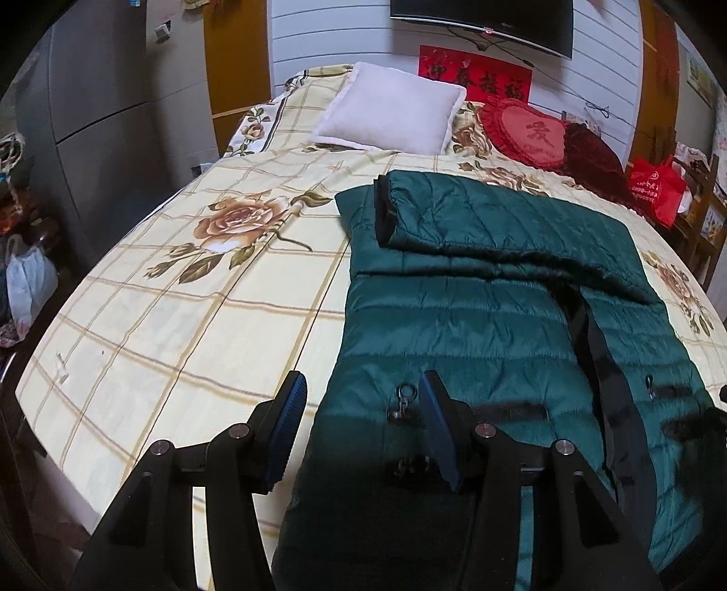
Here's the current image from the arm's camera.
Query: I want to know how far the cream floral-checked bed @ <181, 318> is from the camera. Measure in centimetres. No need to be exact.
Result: Roughly 26 centimetres
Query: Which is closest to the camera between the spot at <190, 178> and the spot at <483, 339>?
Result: The spot at <483, 339>
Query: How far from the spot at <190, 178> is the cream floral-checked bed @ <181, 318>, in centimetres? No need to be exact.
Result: Roughly 151 centimetres
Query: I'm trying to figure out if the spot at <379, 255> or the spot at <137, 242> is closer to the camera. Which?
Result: The spot at <379, 255>
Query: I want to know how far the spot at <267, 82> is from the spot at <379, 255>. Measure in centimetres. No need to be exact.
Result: Roughly 118 centimetres
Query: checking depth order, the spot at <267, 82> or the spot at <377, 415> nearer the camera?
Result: The spot at <377, 415>
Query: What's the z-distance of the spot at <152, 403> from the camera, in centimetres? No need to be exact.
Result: Roughly 19 centimetres
